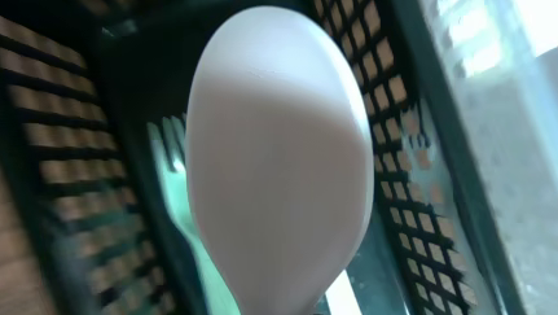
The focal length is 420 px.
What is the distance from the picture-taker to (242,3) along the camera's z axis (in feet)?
0.661

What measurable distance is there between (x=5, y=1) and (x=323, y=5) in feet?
0.382

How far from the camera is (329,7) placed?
0.587ft

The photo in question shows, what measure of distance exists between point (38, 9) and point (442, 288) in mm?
183

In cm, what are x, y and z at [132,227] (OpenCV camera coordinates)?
(-5.9, 2.9, 17.1)

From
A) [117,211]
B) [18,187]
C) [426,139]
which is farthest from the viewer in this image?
[117,211]

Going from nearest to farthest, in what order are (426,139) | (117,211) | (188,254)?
(426,139) → (117,211) → (188,254)

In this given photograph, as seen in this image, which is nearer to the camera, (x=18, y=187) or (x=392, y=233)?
(x=18, y=187)

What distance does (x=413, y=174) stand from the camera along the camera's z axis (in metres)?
0.156

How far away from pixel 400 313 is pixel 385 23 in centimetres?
13.7

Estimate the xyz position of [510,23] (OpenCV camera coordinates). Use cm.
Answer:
(11.5, -6.6, 20.9)

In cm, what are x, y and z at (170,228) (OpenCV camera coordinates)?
(-5.0, 3.3, 19.2)

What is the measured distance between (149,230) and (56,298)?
68 millimetres

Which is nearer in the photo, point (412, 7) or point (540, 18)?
point (412, 7)

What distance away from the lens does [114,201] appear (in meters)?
0.164

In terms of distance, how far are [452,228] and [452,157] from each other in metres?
0.027

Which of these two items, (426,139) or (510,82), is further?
(510,82)

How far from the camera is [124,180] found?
0.179 metres

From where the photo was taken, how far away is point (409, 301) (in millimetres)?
198

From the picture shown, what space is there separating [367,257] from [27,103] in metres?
0.153

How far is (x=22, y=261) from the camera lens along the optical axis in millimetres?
200

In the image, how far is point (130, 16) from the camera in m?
0.196

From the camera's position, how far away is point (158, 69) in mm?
199
